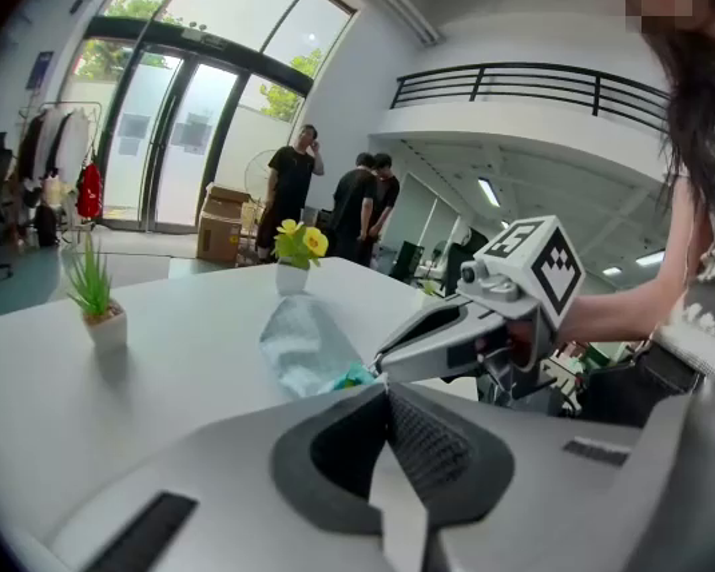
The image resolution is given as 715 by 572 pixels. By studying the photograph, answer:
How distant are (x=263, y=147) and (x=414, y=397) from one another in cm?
351.7

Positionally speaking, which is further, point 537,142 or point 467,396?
point 537,142

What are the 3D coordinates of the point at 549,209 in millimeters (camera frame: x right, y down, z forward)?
(3703, -1534, 2750)

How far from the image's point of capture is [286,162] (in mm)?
1727

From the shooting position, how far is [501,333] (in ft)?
0.427

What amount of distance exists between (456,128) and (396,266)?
2.844m

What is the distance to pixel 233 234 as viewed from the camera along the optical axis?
7.009 ft

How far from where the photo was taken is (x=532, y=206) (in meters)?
3.099

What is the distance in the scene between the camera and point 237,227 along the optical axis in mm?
2129

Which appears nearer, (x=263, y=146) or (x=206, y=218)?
(x=206, y=218)

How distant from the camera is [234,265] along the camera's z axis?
2240 millimetres

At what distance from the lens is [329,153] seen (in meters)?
2.793

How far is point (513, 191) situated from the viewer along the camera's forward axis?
2969 mm

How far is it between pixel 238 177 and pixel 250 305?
3.118m

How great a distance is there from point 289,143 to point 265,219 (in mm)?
1604

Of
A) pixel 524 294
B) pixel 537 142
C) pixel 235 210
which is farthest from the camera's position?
pixel 235 210

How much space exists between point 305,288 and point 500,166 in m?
3.378

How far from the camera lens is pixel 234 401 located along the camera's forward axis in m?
0.185

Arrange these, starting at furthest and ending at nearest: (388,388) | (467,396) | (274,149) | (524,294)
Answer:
1. (274,149)
2. (467,396)
3. (524,294)
4. (388,388)

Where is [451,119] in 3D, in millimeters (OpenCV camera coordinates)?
(1118, -2122, 1933)

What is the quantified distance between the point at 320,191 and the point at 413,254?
2337 millimetres

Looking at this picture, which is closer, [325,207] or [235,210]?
[235,210]

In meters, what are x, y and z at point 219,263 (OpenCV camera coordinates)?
(-1.587, -0.249, 2.123)
